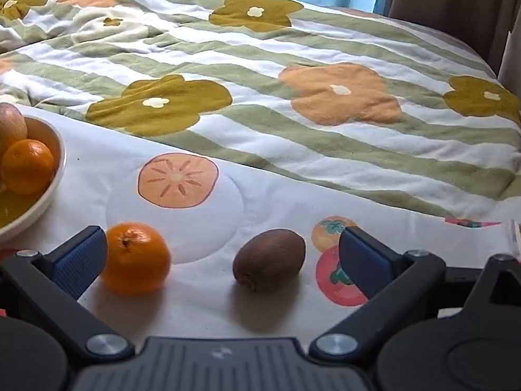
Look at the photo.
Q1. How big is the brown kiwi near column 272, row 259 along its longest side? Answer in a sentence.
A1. That's around 6.3 centimeters.

